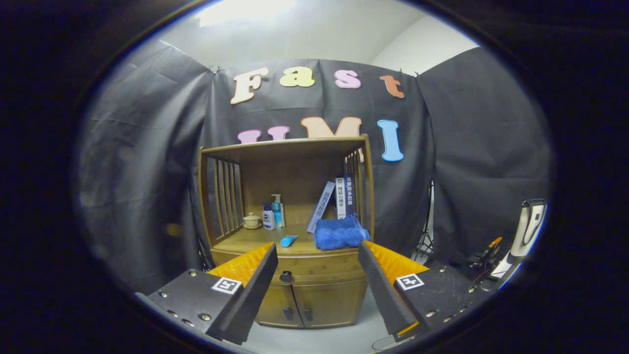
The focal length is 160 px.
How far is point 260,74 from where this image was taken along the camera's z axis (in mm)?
858

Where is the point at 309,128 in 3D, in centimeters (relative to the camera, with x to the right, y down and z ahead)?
(-5.0, -36.4, 87.9)

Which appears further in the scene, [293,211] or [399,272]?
[293,211]

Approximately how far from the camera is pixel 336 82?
2.981 feet

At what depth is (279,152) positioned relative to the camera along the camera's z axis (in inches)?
22.52

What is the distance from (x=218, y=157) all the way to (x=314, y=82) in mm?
852

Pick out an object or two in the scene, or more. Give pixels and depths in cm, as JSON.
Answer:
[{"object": "folded blue towel", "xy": [340, 233], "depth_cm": 46.5}, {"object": "countertop", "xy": [256, 240], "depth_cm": 54.8}, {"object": "dark round knob", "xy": [286, 277], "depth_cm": 40.2}, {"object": "lidded cup", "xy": [252, 221], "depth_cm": 68.2}, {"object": "small wooden cabinet", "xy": [290, 201], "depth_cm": 79.4}]

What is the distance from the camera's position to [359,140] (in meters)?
0.468

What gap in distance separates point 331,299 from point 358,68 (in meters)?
1.635

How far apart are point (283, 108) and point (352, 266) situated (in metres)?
0.983

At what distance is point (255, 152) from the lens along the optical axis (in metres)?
0.532

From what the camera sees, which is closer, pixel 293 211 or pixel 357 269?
pixel 357 269

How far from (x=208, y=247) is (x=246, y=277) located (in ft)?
3.072

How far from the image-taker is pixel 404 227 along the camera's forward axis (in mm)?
972

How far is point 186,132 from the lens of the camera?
2.182 ft

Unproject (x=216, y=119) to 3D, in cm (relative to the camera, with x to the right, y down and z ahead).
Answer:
(-65.9, -47.5, 81.2)

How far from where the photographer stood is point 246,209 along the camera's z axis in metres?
0.777

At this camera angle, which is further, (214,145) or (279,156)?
(214,145)
